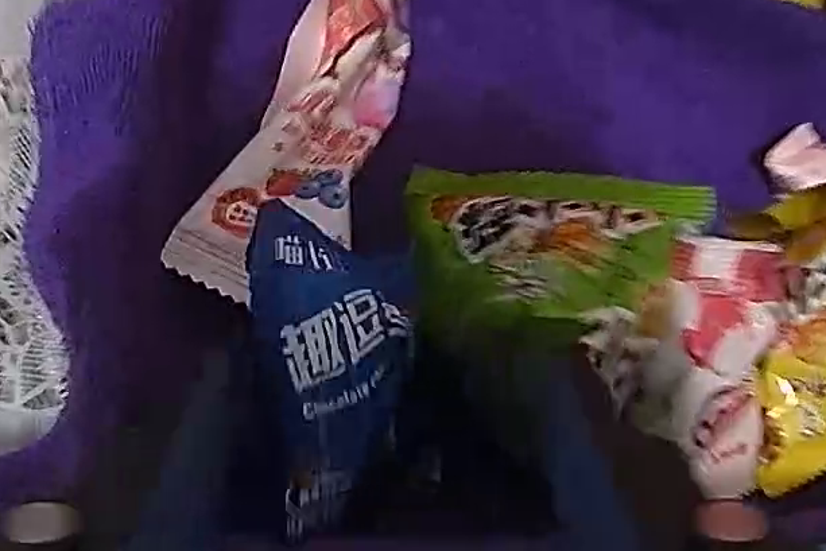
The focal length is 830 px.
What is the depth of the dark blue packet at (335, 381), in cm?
13.5
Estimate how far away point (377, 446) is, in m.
0.132
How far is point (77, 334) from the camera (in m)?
0.124
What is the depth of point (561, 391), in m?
0.105
